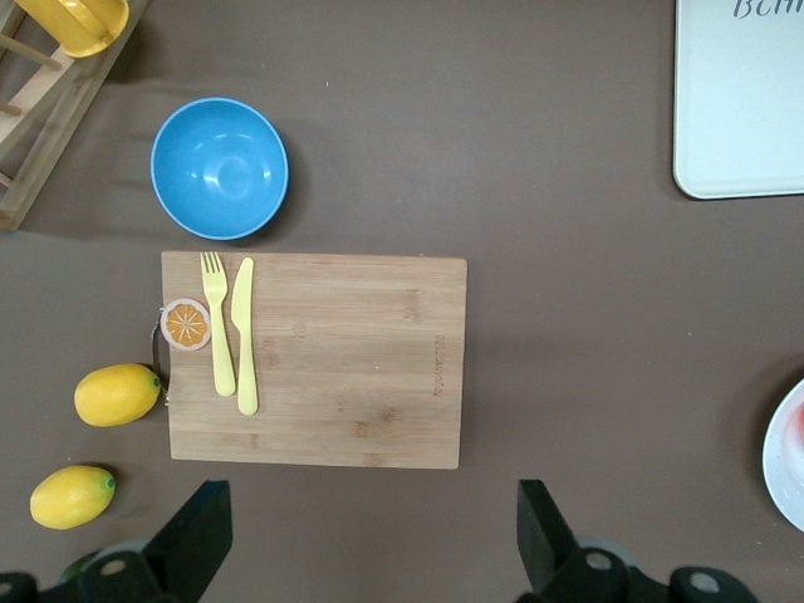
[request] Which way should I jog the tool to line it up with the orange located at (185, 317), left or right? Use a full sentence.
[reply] The lateral correction needed for the orange located at (185, 317) is to the left.
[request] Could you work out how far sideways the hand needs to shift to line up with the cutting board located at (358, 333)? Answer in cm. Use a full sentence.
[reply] Taken left-right from the claw, the cutting board located at (358, 333) is located 4.2cm to the left.
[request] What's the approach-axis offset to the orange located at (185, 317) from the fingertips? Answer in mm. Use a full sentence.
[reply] The approach depth from the fingertips to the orange located at (185, 317) is about 365mm.
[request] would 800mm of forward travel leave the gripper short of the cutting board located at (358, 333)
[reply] no
